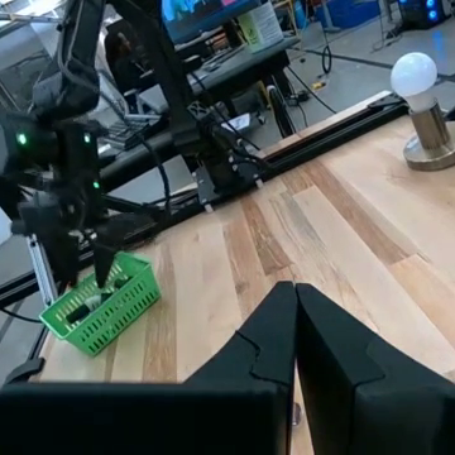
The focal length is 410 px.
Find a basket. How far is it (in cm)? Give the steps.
Location: (91, 334)
Edges: (63, 338), (150, 264)
Span in the image = √((150 - 63)² + (338 - 264)²) = 114 px
True span ≈ 14.5 cm
Depth = focal length × true span / span in the image = 410 × 14.5 / 114 = 52.1 cm
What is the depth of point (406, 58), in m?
0.533
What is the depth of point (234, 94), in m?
1.212
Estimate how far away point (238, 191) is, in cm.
77.7
